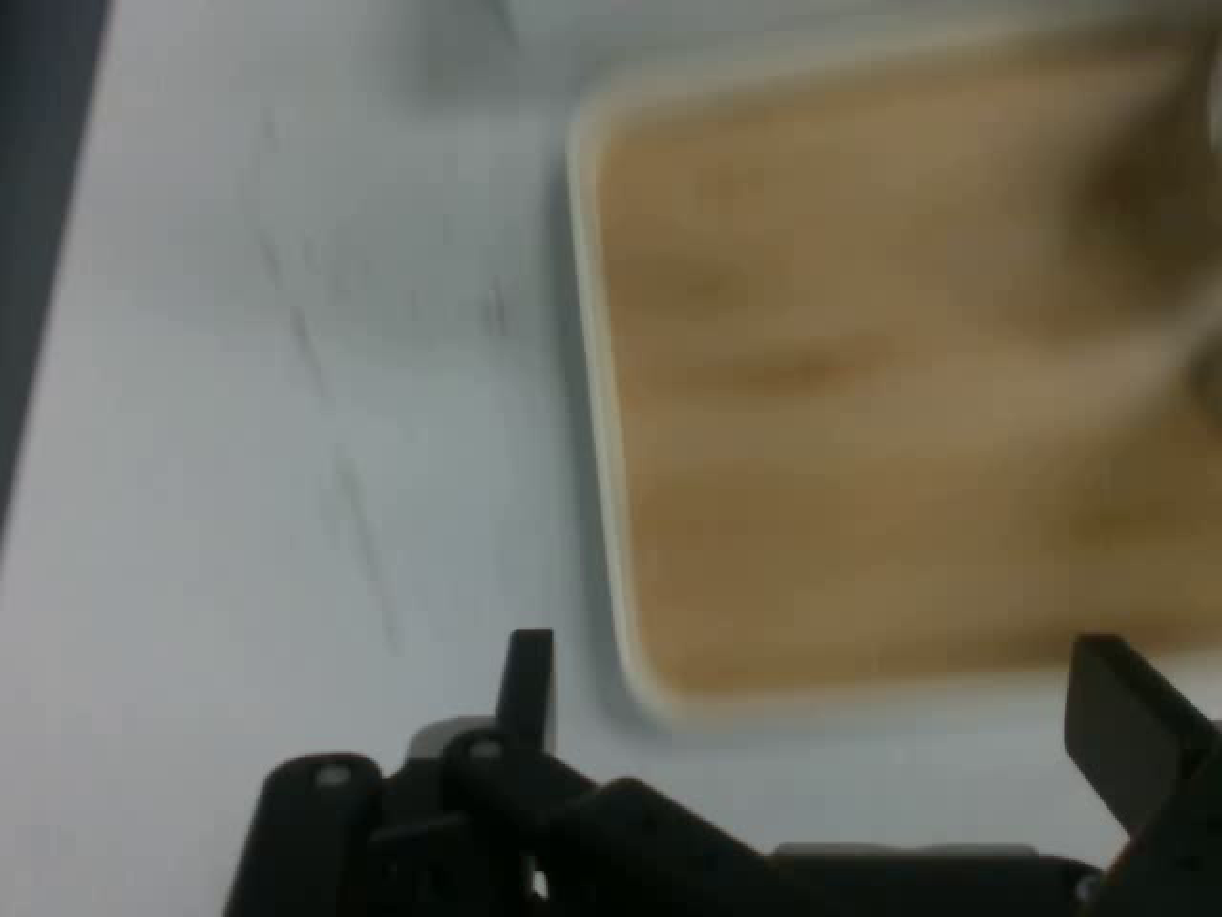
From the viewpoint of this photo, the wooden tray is 0.353 m away.
